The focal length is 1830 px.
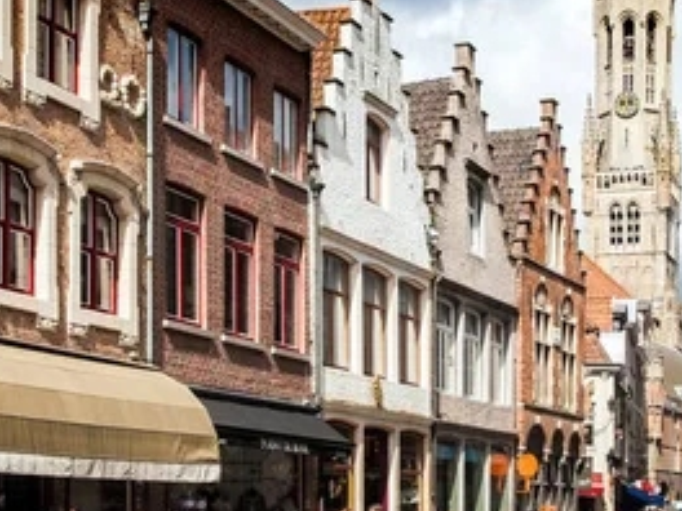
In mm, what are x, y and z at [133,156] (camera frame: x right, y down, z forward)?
(-2945, -1410, 26167)

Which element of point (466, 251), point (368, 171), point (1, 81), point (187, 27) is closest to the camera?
point (1, 81)

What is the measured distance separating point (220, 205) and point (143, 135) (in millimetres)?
3066

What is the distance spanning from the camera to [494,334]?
46.0 metres

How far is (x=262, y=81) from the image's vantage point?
103 ft

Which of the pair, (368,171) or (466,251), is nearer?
(368,171)

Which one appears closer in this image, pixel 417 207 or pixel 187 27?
pixel 187 27

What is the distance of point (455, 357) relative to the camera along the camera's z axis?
4242cm

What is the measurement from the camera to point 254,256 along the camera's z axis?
30.9m

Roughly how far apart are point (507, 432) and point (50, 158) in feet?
80.8

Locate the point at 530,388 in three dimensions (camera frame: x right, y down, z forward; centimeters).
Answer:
(503, 353, 4841)

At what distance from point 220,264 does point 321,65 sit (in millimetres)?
7454

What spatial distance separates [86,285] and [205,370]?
4.06 m

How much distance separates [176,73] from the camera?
28198 mm

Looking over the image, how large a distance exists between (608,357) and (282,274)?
4032cm

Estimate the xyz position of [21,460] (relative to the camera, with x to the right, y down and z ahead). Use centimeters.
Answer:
(-344, 222, 1998)

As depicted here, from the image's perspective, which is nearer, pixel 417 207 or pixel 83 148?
pixel 83 148

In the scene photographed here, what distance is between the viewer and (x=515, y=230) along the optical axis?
158 ft

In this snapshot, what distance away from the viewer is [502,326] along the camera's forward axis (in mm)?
46669

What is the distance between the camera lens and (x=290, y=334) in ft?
106

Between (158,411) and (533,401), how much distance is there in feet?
85.0

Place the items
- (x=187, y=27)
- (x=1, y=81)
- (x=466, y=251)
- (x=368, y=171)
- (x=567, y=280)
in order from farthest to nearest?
(x=567, y=280), (x=466, y=251), (x=368, y=171), (x=187, y=27), (x=1, y=81)

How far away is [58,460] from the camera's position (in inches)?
822
